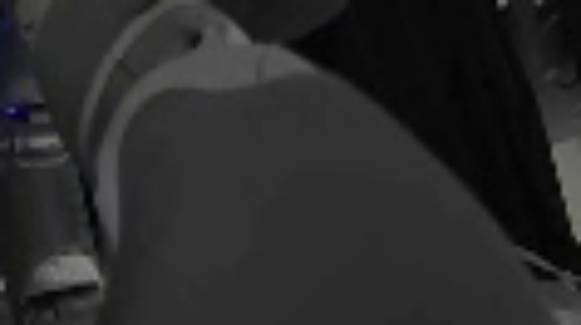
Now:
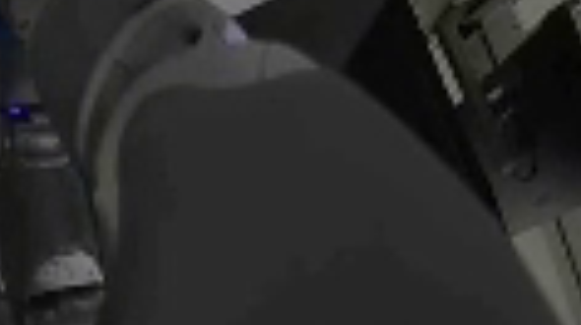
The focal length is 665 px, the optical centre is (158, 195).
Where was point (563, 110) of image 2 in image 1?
out of view
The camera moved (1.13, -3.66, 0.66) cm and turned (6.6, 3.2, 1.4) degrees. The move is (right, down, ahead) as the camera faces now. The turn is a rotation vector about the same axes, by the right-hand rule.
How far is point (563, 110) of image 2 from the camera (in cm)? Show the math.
In image 1: out of view, so can't triangulate
Estimated depth ≈ 133.7 cm
